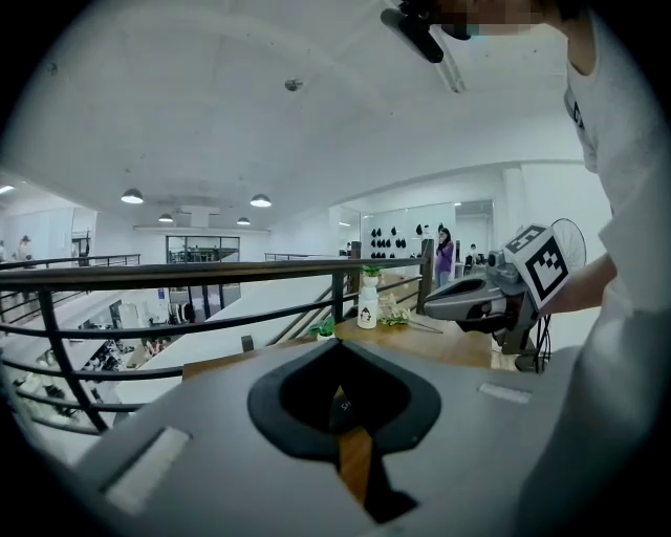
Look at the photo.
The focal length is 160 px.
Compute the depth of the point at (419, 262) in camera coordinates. approx. 1.69 m
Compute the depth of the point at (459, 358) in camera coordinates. approx. 0.40 m
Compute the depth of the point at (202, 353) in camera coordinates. approx. 1.27 m
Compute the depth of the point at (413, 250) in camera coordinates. approx. 3.96 m
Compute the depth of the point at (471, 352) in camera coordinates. approx. 0.41 m
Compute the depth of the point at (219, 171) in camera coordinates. approx. 2.94 m
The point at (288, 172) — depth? approx. 3.54 m
